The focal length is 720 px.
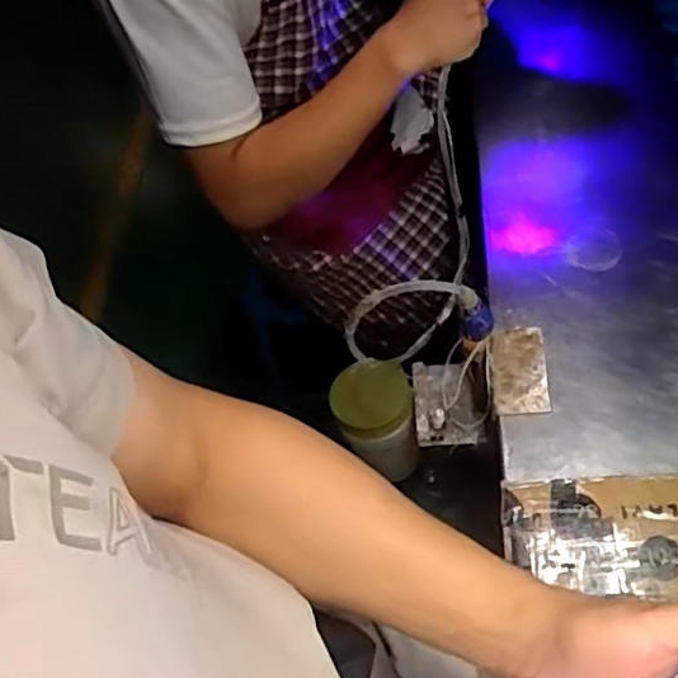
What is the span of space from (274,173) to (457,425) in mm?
288

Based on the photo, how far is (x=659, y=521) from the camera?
0.52 metres

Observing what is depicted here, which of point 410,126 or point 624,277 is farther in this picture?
point 410,126

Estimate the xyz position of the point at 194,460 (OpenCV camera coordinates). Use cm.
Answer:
(-7.2, 6.4, 40.7)

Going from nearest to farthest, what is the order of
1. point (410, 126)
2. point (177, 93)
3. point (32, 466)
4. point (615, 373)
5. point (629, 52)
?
point (32, 466), point (615, 373), point (177, 93), point (629, 52), point (410, 126)

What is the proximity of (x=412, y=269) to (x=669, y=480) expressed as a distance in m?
0.44

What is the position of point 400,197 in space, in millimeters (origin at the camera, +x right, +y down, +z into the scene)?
(82, -176, 884)

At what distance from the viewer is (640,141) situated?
0.73 metres

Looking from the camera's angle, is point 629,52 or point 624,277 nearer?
point 624,277

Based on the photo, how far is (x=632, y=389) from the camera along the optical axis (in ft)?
1.91

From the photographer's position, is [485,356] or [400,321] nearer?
[485,356]

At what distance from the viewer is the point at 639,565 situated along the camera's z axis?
1.656ft

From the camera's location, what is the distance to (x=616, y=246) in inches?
26.21

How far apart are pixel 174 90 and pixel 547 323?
0.39 metres

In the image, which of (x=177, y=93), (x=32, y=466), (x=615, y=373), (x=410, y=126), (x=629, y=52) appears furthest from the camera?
(x=410, y=126)

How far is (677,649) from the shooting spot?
0.35 meters

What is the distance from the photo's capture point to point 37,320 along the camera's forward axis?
30.3cm

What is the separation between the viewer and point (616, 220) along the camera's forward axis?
680 mm

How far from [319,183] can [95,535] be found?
51.8cm

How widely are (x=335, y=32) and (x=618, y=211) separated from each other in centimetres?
37.4

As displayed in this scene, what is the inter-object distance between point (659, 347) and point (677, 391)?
0.05 metres

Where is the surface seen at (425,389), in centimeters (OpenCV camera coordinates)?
(8.7, 4.7, 68.1)

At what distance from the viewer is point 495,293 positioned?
0.65m
